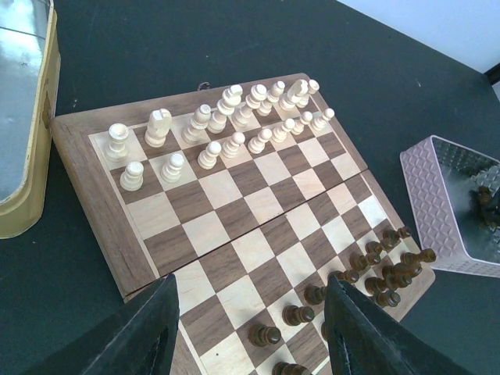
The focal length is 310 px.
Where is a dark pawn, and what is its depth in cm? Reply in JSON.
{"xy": [262, 335], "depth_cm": 21.0}
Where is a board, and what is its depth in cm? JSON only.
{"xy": [240, 285], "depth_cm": 23.6}
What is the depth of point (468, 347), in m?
0.350
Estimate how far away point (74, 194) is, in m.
0.234
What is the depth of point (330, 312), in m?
0.089
